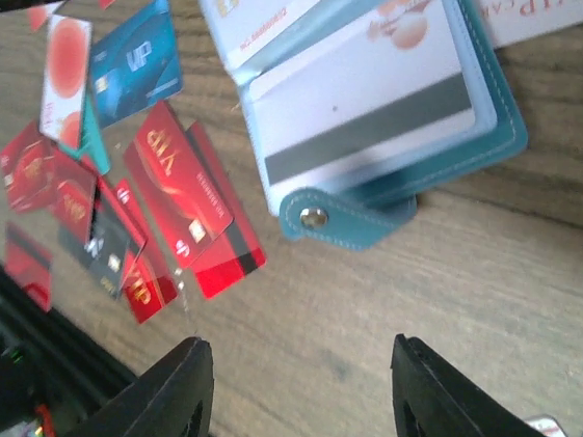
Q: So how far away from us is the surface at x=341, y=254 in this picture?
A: 176 mm
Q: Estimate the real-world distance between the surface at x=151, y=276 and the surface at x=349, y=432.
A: 150 mm
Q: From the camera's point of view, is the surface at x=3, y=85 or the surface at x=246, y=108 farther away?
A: The surface at x=3, y=85
